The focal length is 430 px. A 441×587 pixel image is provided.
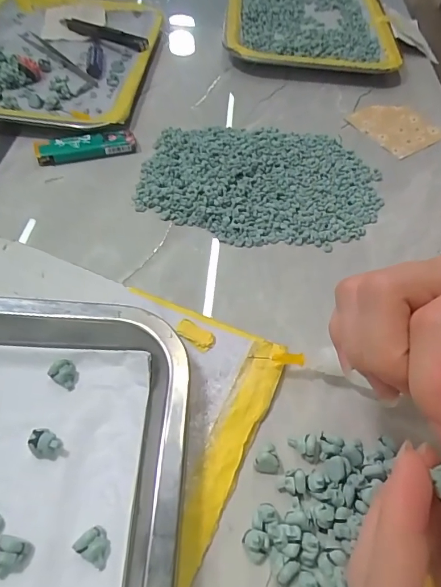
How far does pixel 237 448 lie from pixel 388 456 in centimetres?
7.5

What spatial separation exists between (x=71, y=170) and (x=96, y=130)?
42 mm

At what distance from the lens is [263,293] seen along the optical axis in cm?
28.2

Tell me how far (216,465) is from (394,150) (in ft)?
1.055

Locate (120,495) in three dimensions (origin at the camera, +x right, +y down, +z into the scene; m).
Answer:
(-0.047, 0.094, 0.198)

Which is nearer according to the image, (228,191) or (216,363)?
(216,363)

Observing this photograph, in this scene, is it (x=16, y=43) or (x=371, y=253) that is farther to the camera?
(x=16, y=43)

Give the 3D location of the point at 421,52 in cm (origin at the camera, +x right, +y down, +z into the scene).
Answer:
(24.5, -29.3, 51.7)

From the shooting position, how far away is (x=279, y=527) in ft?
0.622

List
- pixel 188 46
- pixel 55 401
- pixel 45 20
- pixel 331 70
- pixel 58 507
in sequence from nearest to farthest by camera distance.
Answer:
pixel 58 507, pixel 55 401, pixel 331 70, pixel 45 20, pixel 188 46

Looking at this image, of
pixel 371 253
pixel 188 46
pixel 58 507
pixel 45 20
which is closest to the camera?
pixel 58 507

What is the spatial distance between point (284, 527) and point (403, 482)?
0.079m

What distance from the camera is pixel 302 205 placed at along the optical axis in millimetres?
329

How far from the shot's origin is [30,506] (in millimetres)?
193

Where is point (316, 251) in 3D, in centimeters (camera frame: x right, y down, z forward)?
(6.9, -3.0, 30.6)

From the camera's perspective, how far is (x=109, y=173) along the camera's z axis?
346mm

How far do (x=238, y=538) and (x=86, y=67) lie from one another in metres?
0.442

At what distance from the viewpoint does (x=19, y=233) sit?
29.8 centimetres

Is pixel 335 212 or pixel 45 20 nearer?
pixel 335 212

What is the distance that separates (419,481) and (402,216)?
9.93 inches

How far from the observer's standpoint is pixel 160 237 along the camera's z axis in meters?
0.305

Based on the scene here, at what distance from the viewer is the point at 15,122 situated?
361 mm

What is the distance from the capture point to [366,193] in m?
0.344
